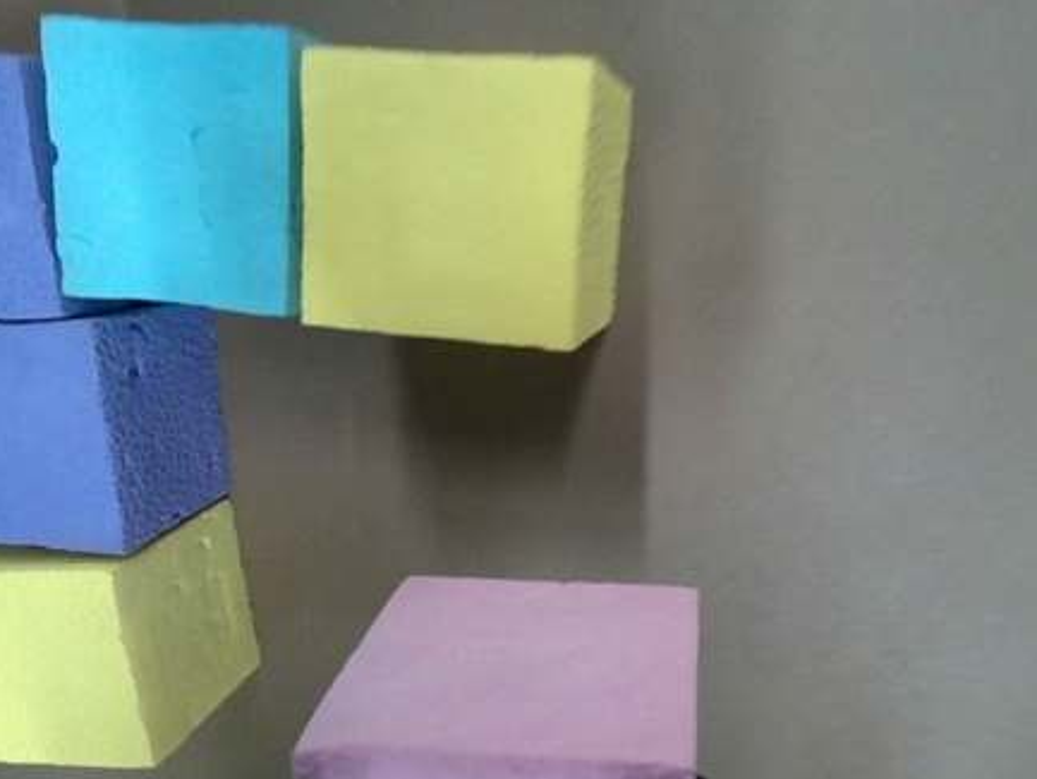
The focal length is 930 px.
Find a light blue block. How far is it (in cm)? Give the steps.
Location: (171, 154)
Edge pixels: (163, 301), (176, 26)
Size in the image = sqrt((176 - 163)**2 + (301 - 26)**2) = 275 px
Physical size ~ 5.9 cm
Depth = focal length * physical size / size in the image = 930 * 5.9 / 275 = 20.0 cm
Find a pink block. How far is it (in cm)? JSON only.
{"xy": [513, 681], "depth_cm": 15.0}
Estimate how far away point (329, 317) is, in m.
0.210
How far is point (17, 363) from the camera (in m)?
0.227
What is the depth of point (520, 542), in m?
0.281
